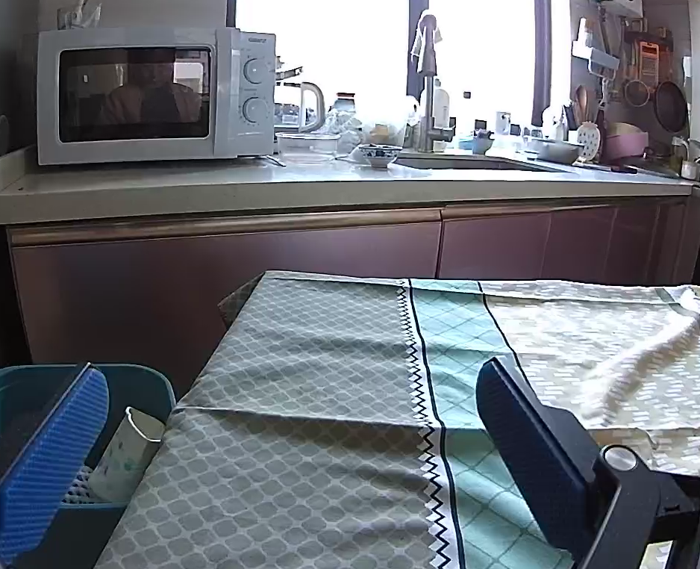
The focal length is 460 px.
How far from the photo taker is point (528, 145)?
1.531 m

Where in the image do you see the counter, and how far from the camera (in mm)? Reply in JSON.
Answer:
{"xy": [212, 190], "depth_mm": 616}

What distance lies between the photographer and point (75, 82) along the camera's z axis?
0.627m

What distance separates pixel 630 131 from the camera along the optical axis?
1.708m

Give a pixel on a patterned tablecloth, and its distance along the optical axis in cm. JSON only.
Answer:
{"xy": [309, 470], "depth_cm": 24.4}

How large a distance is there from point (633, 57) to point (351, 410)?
2.393 metres

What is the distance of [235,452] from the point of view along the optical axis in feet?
0.816

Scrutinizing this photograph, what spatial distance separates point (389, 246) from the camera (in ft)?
2.581

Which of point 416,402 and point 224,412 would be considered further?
point 416,402

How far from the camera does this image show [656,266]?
143.1 cm

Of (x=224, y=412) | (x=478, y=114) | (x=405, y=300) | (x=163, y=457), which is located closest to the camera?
(x=163, y=457)

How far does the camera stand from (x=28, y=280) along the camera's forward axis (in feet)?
1.742

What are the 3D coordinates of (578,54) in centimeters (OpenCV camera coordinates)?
(101.1, -93.0, 161.1)

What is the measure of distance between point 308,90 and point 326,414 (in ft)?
3.282

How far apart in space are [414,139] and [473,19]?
68.4 cm

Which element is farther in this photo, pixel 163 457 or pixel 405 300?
pixel 405 300

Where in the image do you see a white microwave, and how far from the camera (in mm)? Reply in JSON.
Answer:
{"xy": [156, 94], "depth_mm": 696}

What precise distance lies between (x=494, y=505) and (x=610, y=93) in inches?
86.11

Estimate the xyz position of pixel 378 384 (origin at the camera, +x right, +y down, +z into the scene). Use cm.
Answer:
(2.2, 7.4, 33.5)

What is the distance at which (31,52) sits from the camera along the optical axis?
75.0cm
